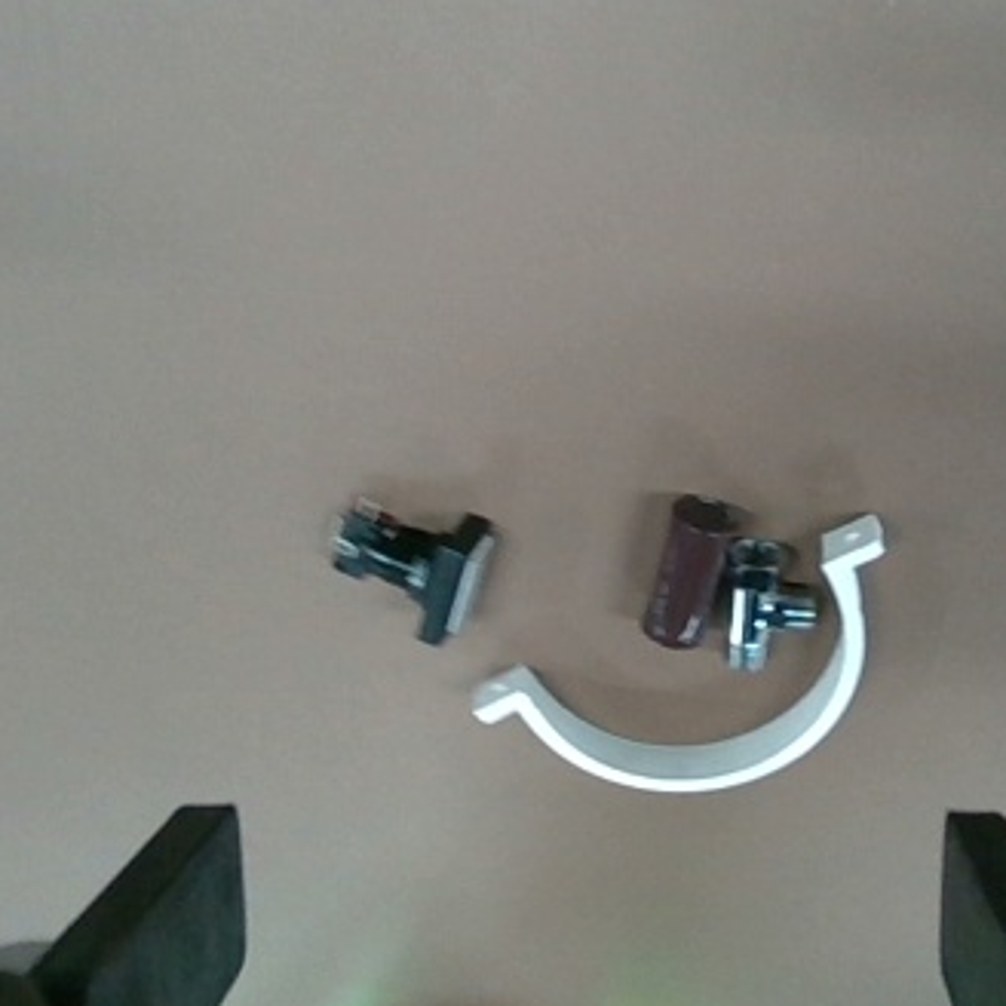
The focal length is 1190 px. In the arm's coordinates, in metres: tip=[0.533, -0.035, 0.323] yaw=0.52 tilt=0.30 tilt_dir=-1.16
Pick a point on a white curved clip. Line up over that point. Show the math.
White curved clip: at (740, 759)
Where the gripper would land: (665, 269)
Error right in the image ≈ 0.030 m
Error up in the image ≈ -0.229 m
Image right, in the arm's axes = (cos(yaw), sin(yaw)) = (cos(0.52), sin(0.52)) = (0.868, 0.497)
Image up, in the arm's axes = (-sin(yaw), cos(yaw)) = (-0.497, 0.868)
Move = error right * image right + error up * image up = 0.030 * (0.868, 0.497) + (-0.229) * (-0.497, 0.868) = (0.140, -0.184) m
Target = tip + move = (0.533, -0.035) + (0.140, -0.184) = (0.673, -0.219) m
Distance to move = sqrt(0.140^2 + (-0.184)^2) = 0.231 m
Already lined up (within 0.02 m)? 0.231 >= 0.02, so no
